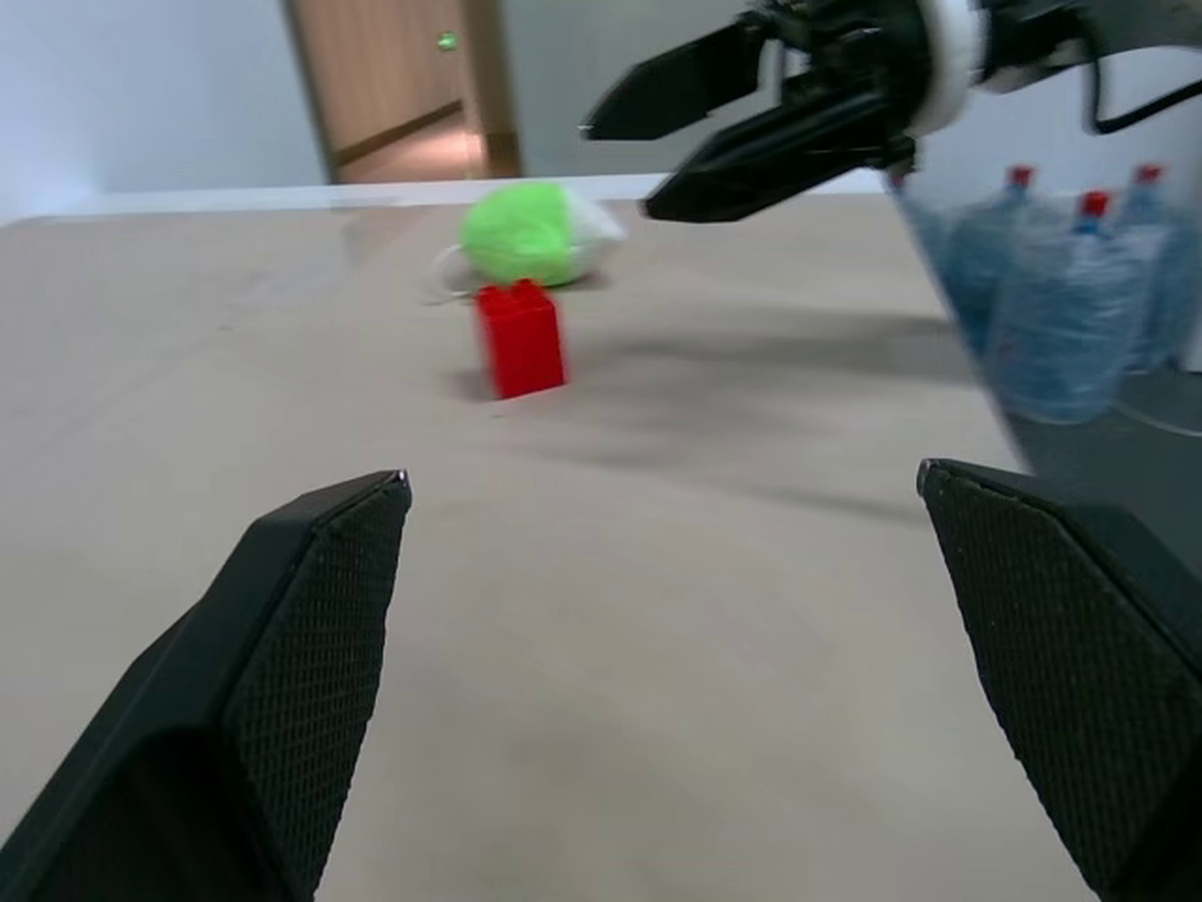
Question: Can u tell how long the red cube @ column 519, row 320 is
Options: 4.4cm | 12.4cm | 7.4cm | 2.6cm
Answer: 4.4cm

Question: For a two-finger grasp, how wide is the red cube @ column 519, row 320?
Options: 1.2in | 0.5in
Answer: 1.2in

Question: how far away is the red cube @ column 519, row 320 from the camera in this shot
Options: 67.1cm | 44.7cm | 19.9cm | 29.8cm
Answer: 29.8cm

